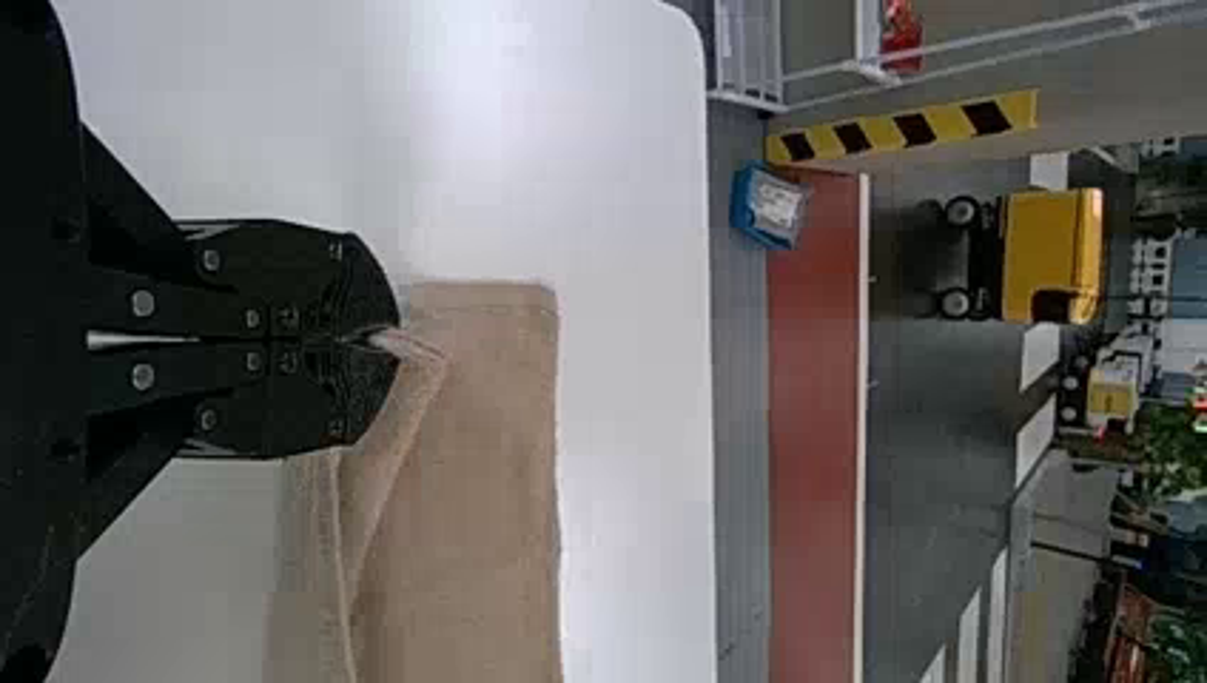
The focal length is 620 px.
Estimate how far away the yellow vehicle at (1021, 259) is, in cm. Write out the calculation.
True size ≈ 70.8 cm
Edge pixels: (1020, 318), (1024, 190)
Apparent size = √((1024 - 1020)² + (318 - 190)²) = 128 px
Distance = focal length × true size / apparent size = 620 × 70.8 / 128 = 342.9 cm
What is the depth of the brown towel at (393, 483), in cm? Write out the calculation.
True size ≈ 18.0 cm
Edge pixels: (288, 483), (553, 483)
Apparent size = 553 - 288 = 265 px
Distance = focal length × true size / apparent size = 620 × 18.0 / 265 = 42.1 cm
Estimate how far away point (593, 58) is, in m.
0.48
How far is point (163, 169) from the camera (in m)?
0.30
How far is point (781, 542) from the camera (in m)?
2.47
